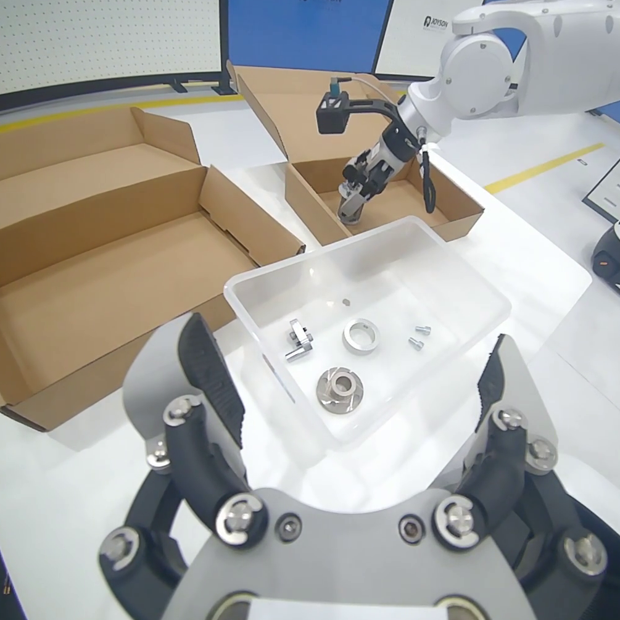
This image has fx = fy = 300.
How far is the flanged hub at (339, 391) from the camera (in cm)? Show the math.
Actual size ~ 5.5 cm
Edges: (339, 367), (339, 414)
Size in the image = 414 - 367 = 47 px
Depth = focal length * actual size / size in the image = 300 * 5.5 / 47 = 35.1 cm
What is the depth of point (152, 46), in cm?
146.9
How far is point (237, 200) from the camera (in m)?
0.417
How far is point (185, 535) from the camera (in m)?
0.256
